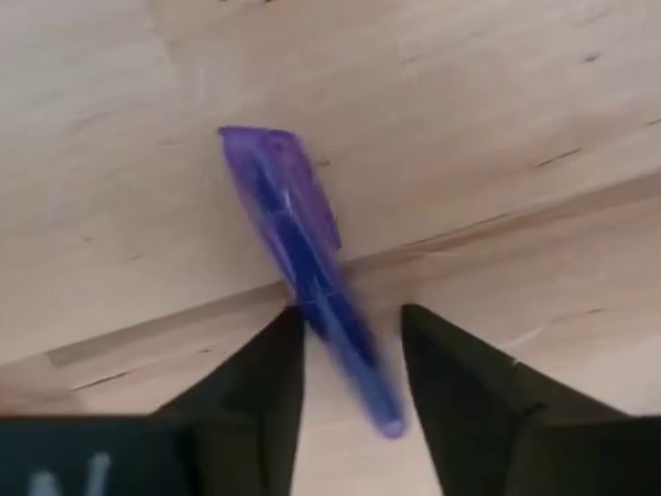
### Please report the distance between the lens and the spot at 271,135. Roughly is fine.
Roughly 82 mm.

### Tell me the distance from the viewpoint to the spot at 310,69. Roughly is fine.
Roughly 80 mm.

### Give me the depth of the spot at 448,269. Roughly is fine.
Roughly 100 mm.

